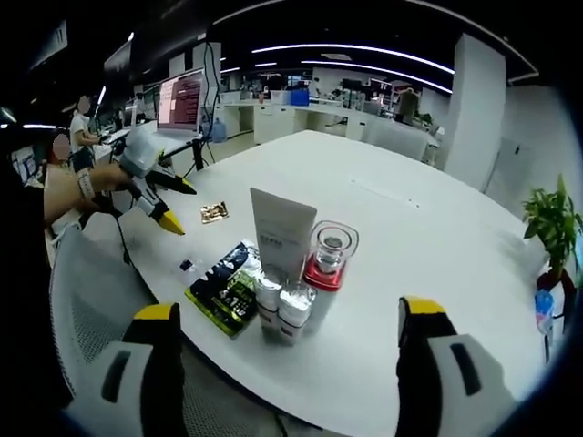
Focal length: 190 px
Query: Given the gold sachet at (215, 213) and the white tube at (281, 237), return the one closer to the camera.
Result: white tube
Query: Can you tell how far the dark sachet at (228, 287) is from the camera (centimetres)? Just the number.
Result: 27.7
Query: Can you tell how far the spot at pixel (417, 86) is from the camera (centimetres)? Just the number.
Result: 341.6
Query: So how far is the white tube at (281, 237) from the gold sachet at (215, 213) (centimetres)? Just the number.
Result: 31.5
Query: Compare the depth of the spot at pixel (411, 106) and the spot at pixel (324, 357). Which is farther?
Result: spot at pixel (411, 106)
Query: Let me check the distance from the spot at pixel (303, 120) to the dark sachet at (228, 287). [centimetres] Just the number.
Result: 291.6
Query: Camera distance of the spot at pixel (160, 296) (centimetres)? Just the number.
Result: 24.7
